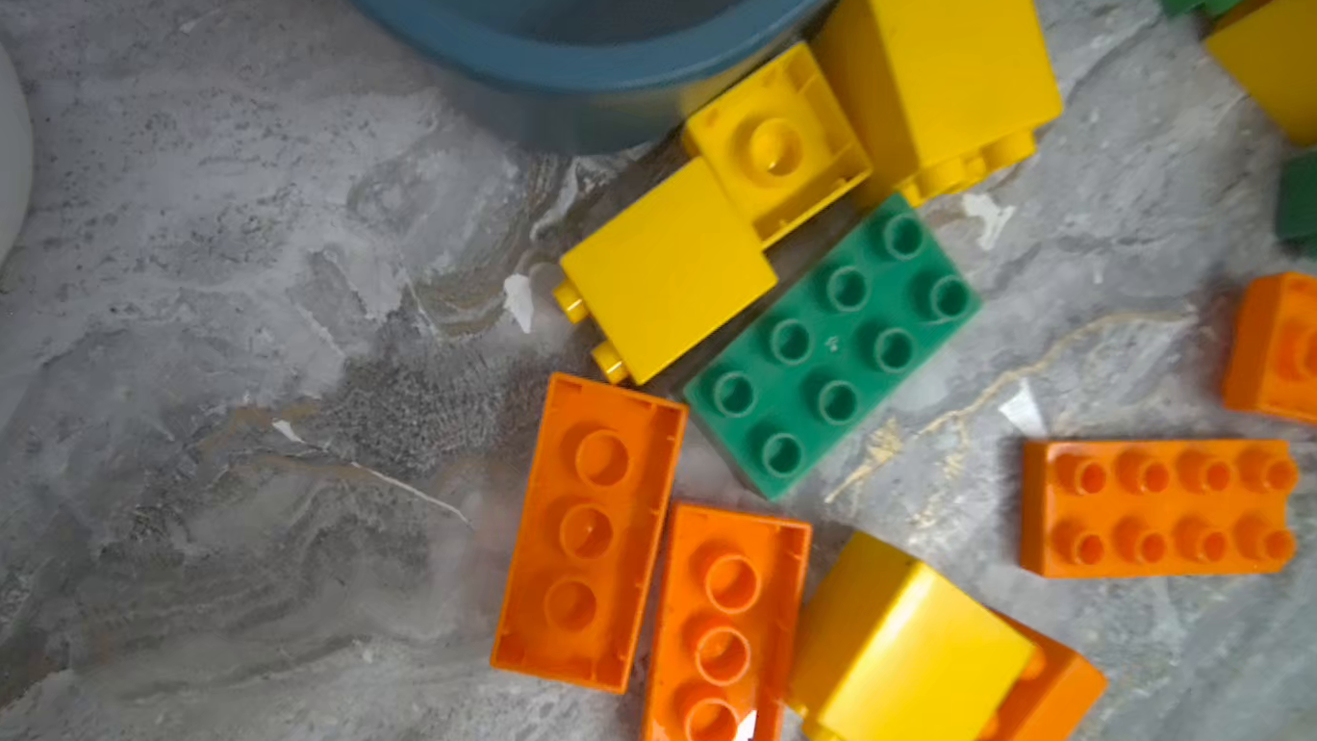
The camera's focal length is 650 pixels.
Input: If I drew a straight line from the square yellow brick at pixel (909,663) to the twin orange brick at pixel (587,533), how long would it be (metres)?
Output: Just about 0.074 metres.
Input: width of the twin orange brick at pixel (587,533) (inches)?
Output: It's about 1.3 inches across.
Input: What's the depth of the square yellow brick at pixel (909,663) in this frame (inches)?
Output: 5.4 inches.
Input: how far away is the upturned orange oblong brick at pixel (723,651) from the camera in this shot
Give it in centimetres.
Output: The depth is 15.7 centimetres.
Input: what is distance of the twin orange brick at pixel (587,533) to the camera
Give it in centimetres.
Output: That's 15.0 centimetres.
